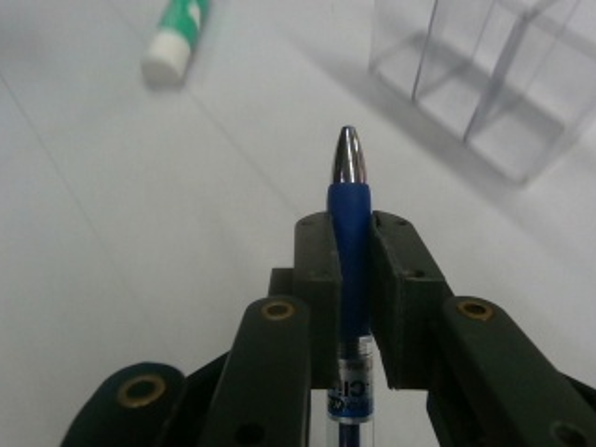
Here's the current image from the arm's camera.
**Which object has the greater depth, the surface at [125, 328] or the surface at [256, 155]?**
Of the pair the surface at [125, 328] and the surface at [256, 155], the one farther out is the surface at [256, 155].

